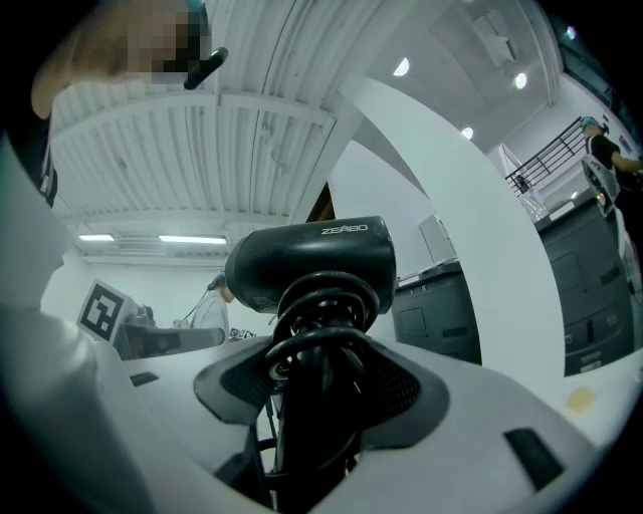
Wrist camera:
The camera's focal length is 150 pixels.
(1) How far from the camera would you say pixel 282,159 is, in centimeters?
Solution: About 153.0cm.
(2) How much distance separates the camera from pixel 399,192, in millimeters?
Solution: About 2153mm from the camera.
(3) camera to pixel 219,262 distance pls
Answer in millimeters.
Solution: It's roughly 2873mm from the lens.
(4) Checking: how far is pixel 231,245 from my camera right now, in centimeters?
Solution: The camera is 294.7cm from pixel 231,245.
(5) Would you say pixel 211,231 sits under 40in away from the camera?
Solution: nope
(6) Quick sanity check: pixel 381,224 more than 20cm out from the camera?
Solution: nope
